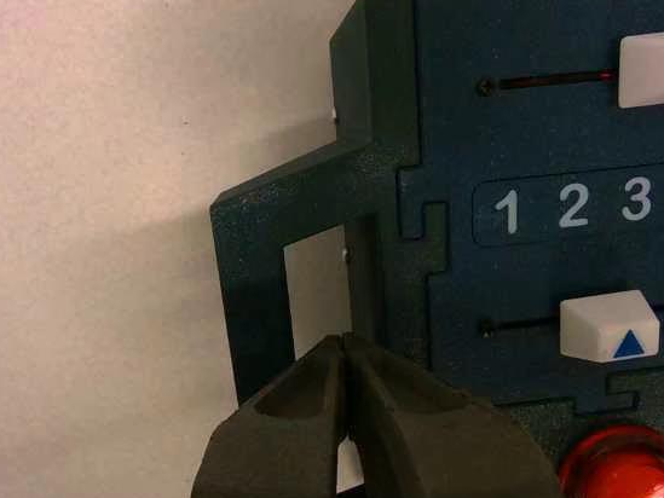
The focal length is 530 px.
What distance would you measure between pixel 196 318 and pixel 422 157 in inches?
5.04

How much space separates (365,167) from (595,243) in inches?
2.27

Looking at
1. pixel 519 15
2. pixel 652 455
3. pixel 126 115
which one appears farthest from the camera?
pixel 126 115

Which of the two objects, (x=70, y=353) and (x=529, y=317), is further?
(x=70, y=353)

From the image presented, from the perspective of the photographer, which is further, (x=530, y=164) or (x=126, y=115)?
(x=126, y=115)

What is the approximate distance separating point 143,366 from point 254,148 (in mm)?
101

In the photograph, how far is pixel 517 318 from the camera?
0.420 feet

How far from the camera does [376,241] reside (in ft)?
0.395

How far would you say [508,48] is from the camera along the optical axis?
0.112 meters

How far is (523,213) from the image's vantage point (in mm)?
121

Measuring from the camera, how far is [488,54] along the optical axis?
112 millimetres

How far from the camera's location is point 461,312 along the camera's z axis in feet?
0.414

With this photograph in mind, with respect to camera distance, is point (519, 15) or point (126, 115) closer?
point (519, 15)

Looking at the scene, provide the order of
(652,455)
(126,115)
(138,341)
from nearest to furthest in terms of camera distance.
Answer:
(652,455) < (126,115) < (138,341)

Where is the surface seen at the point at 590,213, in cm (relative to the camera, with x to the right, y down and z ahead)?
(5.9, -0.8, 12.3)

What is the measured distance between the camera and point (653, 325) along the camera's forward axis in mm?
116

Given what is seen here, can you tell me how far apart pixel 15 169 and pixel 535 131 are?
17.6cm

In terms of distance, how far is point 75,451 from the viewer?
8.63 inches

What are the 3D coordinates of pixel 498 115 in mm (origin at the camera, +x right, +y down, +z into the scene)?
(36, -29, 115)

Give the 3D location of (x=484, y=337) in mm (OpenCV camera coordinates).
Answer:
(37, 22, 129)

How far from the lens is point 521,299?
0.127m

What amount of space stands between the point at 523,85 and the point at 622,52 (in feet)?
0.067

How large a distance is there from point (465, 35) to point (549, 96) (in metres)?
0.023
